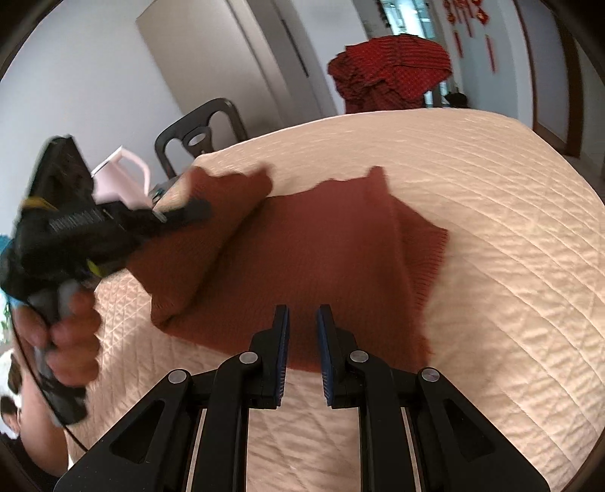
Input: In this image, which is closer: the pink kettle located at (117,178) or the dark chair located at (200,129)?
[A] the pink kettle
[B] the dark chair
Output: A
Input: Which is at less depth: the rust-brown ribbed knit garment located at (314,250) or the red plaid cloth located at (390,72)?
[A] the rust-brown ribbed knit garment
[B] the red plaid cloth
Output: A
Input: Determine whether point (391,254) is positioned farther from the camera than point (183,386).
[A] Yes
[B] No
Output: A
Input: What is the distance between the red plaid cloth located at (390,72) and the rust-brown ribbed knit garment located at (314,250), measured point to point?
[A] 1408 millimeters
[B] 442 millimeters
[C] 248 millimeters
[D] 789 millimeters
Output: D
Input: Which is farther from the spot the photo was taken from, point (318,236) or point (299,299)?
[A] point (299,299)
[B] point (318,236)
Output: B
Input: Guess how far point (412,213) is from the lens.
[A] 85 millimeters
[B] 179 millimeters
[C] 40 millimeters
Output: B
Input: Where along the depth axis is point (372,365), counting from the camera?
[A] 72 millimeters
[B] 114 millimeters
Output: A
